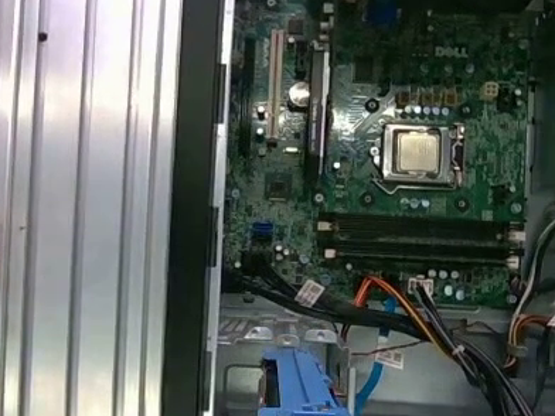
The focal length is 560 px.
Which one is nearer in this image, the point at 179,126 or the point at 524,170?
the point at 179,126

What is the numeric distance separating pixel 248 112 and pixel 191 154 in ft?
0.554

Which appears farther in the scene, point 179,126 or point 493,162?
point 493,162

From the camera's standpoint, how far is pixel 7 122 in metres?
0.480

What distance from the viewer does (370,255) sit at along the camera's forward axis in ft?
1.445

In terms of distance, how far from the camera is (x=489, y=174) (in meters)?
0.455

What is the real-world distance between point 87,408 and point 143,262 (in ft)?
0.430

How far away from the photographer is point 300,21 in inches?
18.41

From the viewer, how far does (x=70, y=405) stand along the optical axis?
1.490 ft

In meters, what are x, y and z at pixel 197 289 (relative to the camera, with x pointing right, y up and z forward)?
(-0.041, -0.042, 0.289)

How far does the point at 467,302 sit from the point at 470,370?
7.5cm

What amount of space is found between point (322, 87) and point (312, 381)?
258 mm

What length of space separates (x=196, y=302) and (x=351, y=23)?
0.287 m

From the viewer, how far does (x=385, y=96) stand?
46.2cm

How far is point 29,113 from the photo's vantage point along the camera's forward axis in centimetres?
48.1

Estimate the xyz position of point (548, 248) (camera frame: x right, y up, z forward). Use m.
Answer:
(0.221, -0.033, 0.456)

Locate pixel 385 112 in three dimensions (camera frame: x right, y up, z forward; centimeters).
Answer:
(8.7, 7.6, 46.1)

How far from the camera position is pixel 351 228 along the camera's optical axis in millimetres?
443

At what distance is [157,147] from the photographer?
0.479 m

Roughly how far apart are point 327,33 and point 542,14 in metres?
0.171

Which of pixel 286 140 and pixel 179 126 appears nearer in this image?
pixel 179 126
